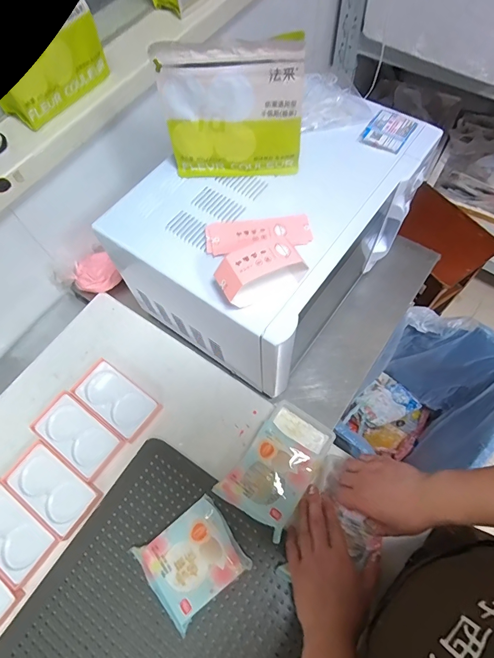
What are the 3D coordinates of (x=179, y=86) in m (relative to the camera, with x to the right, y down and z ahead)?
(-0.082, -0.296, 0.456)

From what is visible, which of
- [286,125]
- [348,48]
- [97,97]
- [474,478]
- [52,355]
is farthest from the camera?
[348,48]

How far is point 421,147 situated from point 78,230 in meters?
0.627

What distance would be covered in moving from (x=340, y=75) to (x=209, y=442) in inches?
49.12

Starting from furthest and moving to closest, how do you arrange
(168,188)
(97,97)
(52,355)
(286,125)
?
1. (52,355)
2. (97,97)
3. (168,188)
4. (286,125)

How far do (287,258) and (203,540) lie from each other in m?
0.408

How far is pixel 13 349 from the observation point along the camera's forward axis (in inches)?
29.40

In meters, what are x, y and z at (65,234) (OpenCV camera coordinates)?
(-0.350, -0.182, 0.721)

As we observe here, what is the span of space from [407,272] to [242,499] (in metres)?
0.549

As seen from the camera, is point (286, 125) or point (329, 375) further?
point (329, 375)

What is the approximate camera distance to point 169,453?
62.4cm

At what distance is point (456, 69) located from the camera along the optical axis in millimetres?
1010

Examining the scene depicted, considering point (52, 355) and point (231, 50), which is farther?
point (52, 355)

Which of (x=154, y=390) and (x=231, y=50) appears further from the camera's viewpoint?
(x=154, y=390)

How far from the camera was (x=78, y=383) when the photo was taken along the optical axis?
67.5 centimetres

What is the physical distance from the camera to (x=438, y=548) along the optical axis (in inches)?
19.30

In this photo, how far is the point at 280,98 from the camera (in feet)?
1.536

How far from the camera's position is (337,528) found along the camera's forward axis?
0.521 m

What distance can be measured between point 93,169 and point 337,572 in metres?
0.766

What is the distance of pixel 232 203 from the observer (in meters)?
0.531

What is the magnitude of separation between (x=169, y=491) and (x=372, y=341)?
45.4cm

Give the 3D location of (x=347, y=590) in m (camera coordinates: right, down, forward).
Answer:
(0.124, 0.325, 0.465)

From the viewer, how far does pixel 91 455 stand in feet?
2.033
